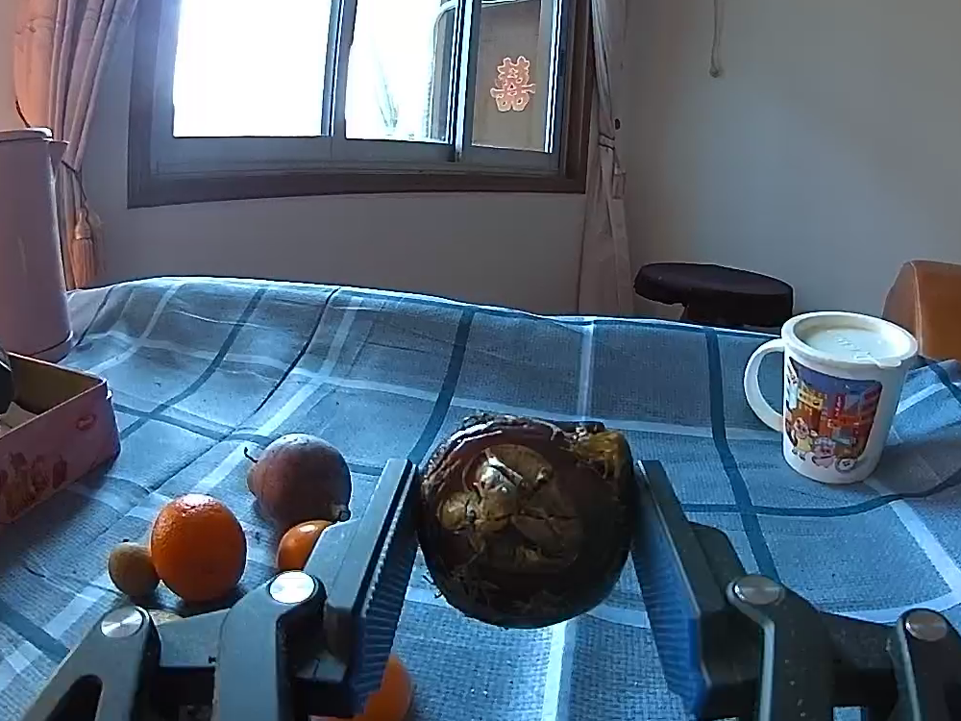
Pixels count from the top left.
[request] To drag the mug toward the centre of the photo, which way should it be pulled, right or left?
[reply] left
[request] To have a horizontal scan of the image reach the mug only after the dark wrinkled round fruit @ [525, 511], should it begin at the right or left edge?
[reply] left
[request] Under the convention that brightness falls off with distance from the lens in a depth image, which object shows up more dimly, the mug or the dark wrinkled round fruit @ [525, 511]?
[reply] the mug
